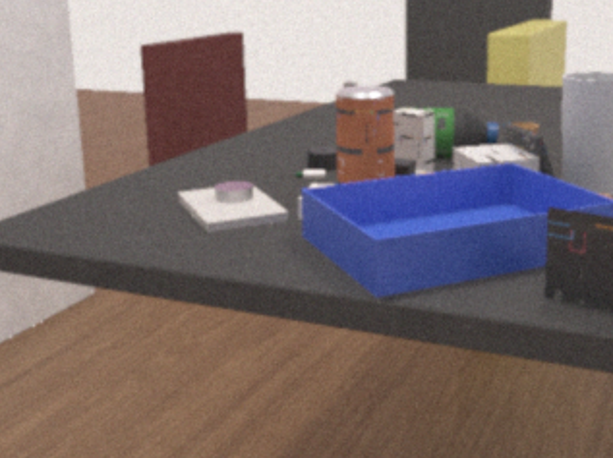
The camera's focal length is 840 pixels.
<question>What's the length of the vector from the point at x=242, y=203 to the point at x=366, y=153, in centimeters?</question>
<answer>14.8</answer>
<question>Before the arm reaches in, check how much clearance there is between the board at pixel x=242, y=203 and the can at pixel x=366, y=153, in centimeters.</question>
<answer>8.5</answer>
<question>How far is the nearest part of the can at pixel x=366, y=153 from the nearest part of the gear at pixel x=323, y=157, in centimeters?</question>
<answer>8.5</answer>
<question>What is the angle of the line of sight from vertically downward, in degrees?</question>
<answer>72</answer>
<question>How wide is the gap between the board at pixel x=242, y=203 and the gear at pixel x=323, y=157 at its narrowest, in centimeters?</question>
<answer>12.1</answer>
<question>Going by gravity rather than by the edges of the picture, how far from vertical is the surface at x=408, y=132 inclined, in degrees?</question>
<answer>0</answer>
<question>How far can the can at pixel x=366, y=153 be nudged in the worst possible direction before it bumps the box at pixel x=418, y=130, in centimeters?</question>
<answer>6.6</answer>
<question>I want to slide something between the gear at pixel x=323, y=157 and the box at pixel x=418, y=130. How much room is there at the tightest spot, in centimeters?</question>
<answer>7.2</answer>
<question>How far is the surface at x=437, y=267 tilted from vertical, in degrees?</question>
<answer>0</answer>
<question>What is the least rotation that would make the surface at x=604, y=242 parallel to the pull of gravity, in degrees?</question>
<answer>0</answer>
